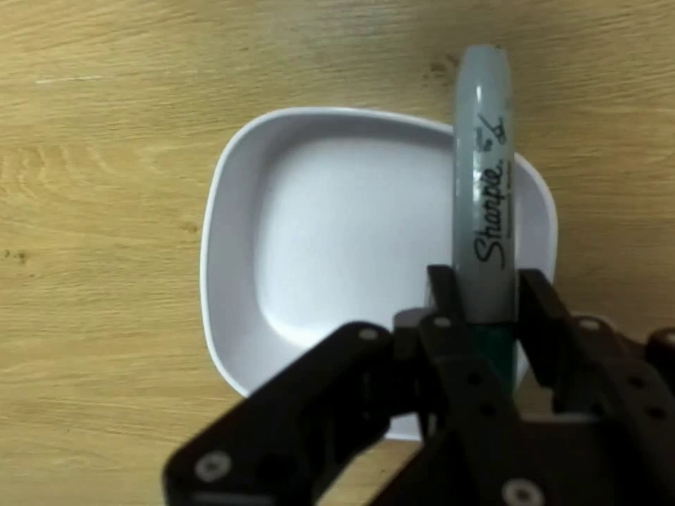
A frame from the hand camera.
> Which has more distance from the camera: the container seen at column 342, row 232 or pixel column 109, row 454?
Pixel column 109, row 454
